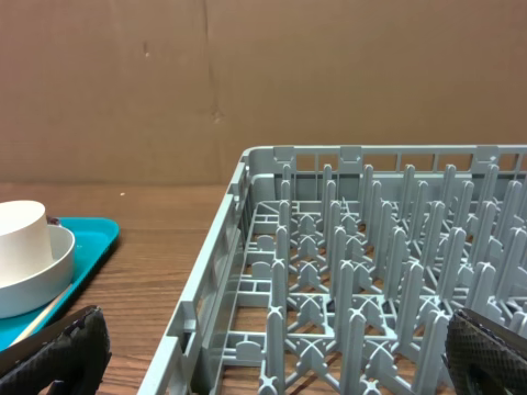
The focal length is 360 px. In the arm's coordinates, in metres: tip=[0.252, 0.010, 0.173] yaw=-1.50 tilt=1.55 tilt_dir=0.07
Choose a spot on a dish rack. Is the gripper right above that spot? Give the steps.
Dish rack: pixel (414, 235)
Where the gripper would land: below the image
Gap right in the image: about 0.165 m
Gap up in the image: about 0.305 m
Image right, in the arm's axes = (cos(yaw), sin(yaw)) = (cos(-1.50), sin(-1.50)) = (0.071, -0.997)
Image up, in the arm's axes = (-sin(yaw), cos(yaw)) = (0.997, 0.071)
Move = gap right * image right + gap up * image up = 0.165 * (0.071, -0.997) + 0.305 * (0.997, 0.071) = (0.316, -0.143) m
Goal = tip + move = (0.252, 0.010) + (0.316, -0.143) = (0.568, -0.133) m
Distance to move = sqrt(0.316^2 + (-0.143)^2) = 0.347 m
Lined up (within 0.02 m)? 0.347 >= 0.02, so no
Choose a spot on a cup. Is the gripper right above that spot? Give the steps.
Cup: pixel (1, 232)
Where the gripper would land: below the image
Gap right in the image: about -0.262 m
Gap up in the image: about 0.211 m
Image right, in the arm's axes = (cos(yaw), sin(yaw)) = (cos(-1.50), sin(-1.50)) = (0.071, -0.997)
Image up, in the arm's axes = (-sin(yaw), cos(yaw)) = (0.997, 0.071)
Move = gap right * image right + gap up * image up = -0.262 * (0.071, -0.997) + 0.211 * (0.997, 0.071) = (0.192, 0.276) m
Goal = tip + move = (0.252, 0.010) + (0.192, 0.276) = (0.444, 0.286) m
Distance to move = sqrt(0.192^2 + 0.276^2) = 0.336 m
Lined up (within 0.02 m)? 0.336 >= 0.02, so no
